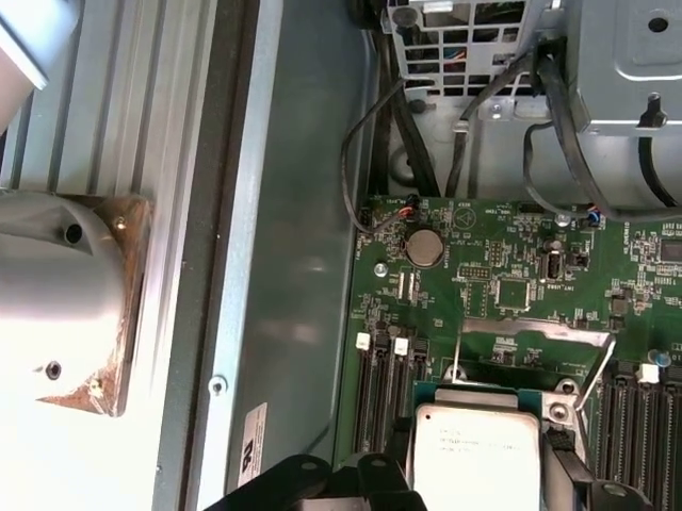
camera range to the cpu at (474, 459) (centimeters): 14.8
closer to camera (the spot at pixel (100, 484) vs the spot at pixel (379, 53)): spot at pixel (379, 53)
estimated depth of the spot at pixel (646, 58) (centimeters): 14.5
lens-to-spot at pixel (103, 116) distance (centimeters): 32.0
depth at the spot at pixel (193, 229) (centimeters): 10.4
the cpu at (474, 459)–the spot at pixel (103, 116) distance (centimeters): 33.8
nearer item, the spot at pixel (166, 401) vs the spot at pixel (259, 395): spot at pixel (166, 401)
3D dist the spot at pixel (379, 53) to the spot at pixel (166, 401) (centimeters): 22.4
